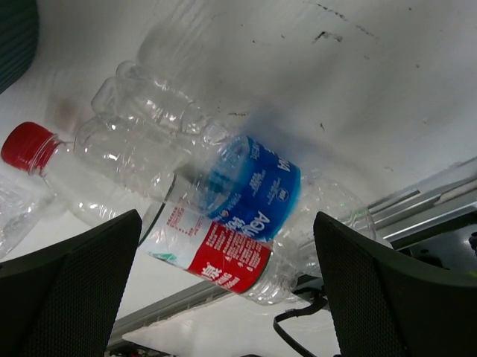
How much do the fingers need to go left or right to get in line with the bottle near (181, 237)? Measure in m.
Left: 0.033m
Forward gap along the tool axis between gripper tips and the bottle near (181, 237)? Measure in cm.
Approx. 1.5cm
